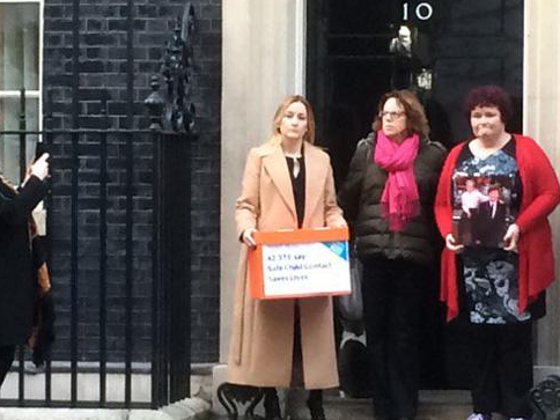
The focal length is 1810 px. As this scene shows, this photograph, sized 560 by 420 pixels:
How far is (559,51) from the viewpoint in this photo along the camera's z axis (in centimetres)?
964

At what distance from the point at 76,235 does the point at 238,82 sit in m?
1.29

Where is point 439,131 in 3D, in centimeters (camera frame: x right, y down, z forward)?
(89, -44, 1018)

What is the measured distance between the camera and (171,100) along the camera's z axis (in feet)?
31.0

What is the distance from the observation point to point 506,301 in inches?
365

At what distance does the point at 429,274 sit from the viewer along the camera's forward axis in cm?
965

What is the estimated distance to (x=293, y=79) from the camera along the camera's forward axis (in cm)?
1019

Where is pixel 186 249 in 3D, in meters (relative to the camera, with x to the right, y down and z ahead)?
(-0.50, 0.21, 9.79)

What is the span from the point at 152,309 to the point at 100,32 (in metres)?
1.67

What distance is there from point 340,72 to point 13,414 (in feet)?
8.80

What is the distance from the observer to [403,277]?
9459 mm

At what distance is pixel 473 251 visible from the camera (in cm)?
930

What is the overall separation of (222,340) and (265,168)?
1110 millimetres

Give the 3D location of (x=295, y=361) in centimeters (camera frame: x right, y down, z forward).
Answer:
(8, 79, 951)

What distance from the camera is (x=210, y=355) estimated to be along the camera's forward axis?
10.1 meters

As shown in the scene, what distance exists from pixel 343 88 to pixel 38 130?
173 cm

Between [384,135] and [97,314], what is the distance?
6.29ft

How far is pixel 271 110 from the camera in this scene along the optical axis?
32.7 feet
